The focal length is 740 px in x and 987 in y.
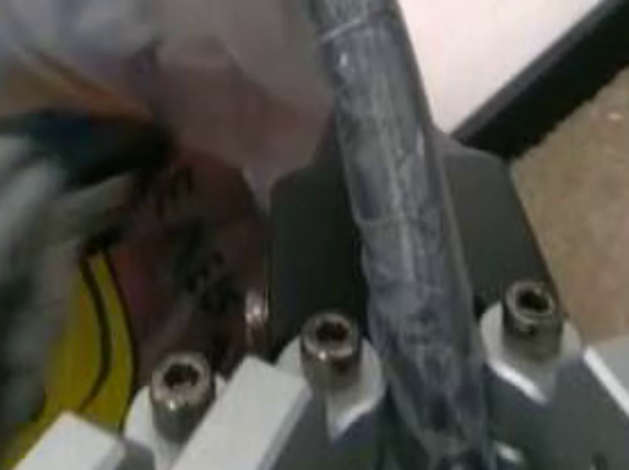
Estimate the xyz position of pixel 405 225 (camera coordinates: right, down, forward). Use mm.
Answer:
(11, -1, 89)

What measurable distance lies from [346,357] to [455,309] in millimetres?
14

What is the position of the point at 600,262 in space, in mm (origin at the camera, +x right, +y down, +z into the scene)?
(180, 12, 473)

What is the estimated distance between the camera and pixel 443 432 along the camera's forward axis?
87 mm

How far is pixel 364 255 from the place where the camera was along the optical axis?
94mm

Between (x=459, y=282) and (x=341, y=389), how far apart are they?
0.056 ft

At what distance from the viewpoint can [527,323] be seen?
0.091 m

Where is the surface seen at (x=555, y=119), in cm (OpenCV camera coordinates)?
(17.1, -6.2, 52.4)

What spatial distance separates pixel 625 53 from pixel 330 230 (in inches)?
18.69

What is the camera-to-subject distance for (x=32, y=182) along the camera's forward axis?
0.599ft

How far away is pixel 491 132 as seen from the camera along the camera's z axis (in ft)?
1.692

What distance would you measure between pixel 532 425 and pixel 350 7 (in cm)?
4.4

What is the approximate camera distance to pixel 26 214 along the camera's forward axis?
0.177 m

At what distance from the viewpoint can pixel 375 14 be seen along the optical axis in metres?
0.093

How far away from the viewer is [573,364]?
0.275 ft

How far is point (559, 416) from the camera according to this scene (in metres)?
0.086
